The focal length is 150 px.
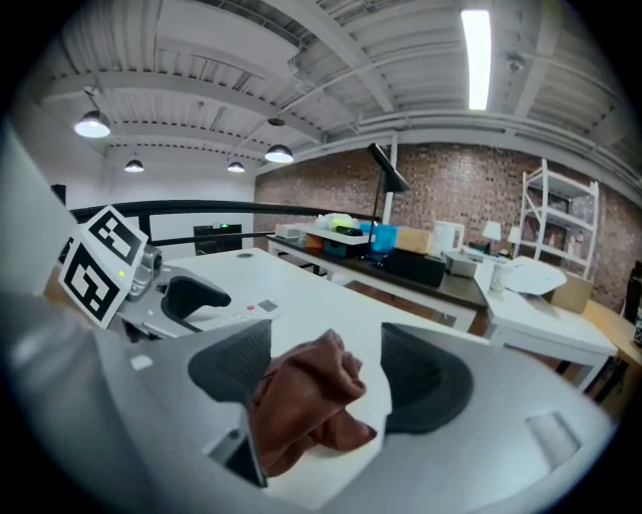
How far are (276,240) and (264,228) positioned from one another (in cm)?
524.5

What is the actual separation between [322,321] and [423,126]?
3.25m

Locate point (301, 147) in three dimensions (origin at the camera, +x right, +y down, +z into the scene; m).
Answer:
(-0.580, -3.042, 3.916)

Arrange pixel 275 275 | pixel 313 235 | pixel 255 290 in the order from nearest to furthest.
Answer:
1. pixel 255 290
2. pixel 275 275
3. pixel 313 235

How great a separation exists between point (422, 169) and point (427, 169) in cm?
8.4

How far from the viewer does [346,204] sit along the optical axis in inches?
124.30

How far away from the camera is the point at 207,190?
4.51 m

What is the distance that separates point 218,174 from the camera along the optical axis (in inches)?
181.57

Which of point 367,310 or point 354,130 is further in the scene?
point 354,130

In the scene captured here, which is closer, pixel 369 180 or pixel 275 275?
pixel 275 275

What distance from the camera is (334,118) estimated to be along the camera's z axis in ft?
8.46

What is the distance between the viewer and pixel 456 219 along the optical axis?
1.82m

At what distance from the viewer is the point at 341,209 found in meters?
3.25

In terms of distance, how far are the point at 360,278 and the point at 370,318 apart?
0.33 m

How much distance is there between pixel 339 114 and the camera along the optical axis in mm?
2185

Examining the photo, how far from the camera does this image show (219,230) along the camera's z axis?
550.4cm

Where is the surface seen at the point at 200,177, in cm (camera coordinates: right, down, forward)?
(-427.3, -260.5, 419.4)
